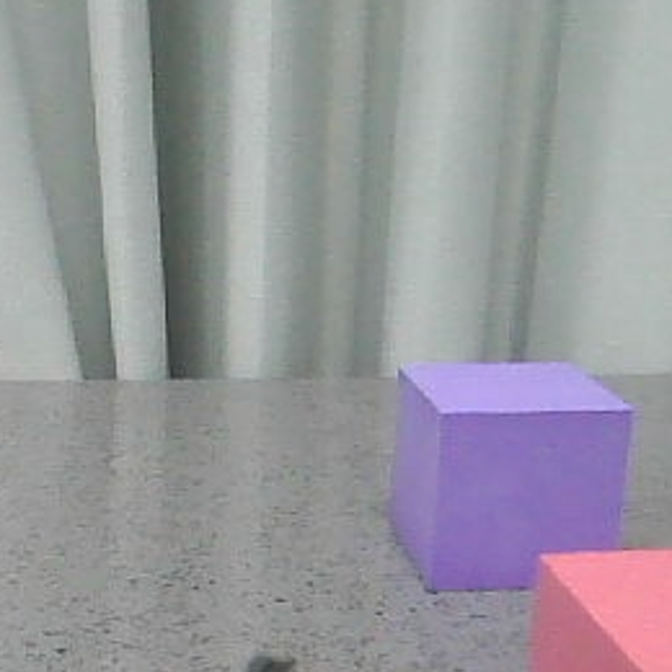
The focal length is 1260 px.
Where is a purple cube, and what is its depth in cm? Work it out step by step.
Location: (507, 476)
Opposite edges: (394, 475), (626, 475)
Apparent size = 626 − 394 = 232 px
True size ≈ 7.9 cm
Distance from the camera = focal length × true size ÷ apparent size = 1260 × 7.9 ÷ 232 = 42.9 cm
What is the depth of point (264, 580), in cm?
41.3
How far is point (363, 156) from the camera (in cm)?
65.3
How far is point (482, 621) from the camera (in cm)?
38.4
